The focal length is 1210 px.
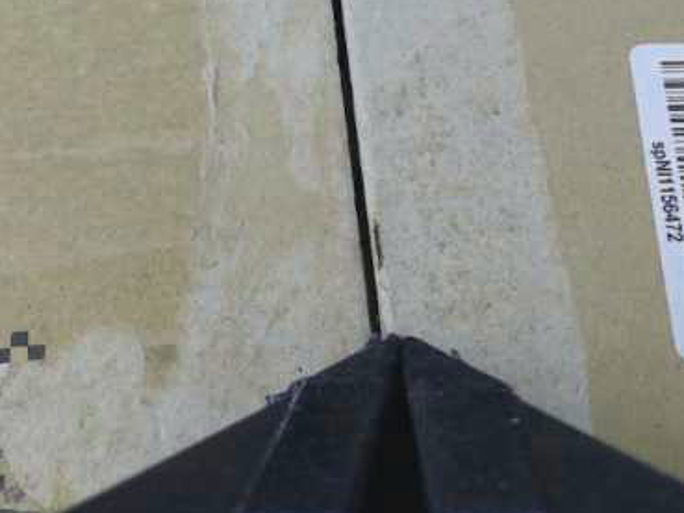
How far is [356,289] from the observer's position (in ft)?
0.60

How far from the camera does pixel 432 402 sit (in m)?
0.13

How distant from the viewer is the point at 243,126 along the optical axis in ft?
0.66

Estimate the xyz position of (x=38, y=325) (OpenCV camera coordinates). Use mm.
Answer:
(-45, 10, 183)

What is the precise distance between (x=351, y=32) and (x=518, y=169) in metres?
0.04

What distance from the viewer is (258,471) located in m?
0.11

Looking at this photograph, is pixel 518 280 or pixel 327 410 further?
pixel 518 280

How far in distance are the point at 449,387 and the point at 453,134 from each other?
7.1 centimetres

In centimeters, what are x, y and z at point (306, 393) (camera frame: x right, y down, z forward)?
(-0.4, 1.5, 13.3)

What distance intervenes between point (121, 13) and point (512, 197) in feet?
0.25

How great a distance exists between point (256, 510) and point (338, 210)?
96 mm

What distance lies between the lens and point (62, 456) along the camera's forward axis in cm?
17.1

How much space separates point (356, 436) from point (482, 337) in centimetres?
6.0

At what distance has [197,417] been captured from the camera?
0.17 metres

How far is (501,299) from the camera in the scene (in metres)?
0.18

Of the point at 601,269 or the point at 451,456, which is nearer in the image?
the point at 451,456

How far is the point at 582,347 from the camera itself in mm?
175

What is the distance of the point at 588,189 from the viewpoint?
0.19 metres

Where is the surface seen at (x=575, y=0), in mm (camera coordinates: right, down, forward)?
(40, -44, 210)

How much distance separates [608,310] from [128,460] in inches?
2.89

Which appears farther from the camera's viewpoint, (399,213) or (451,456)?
(399,213)
